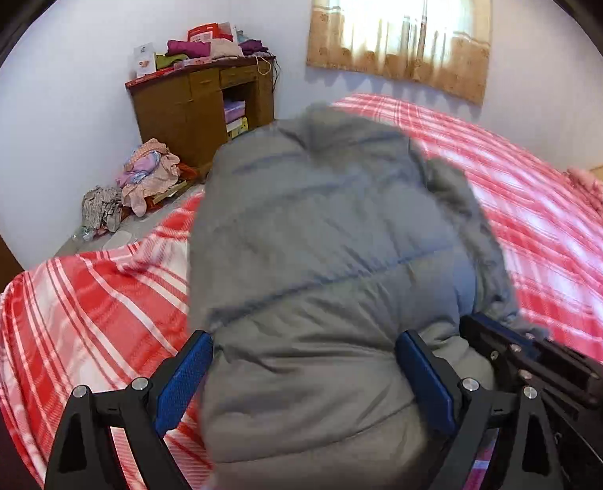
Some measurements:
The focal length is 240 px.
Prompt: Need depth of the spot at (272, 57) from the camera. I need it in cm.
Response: 163.0cm

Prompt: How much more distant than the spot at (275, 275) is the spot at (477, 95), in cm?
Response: 116.0cm

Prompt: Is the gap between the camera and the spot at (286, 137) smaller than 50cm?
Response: Yes

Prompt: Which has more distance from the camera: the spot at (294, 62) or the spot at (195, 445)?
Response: The spot at (294, 62)

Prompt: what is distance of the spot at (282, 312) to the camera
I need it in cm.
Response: 10.3cm

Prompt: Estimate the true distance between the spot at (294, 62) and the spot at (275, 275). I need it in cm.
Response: 226.5cm

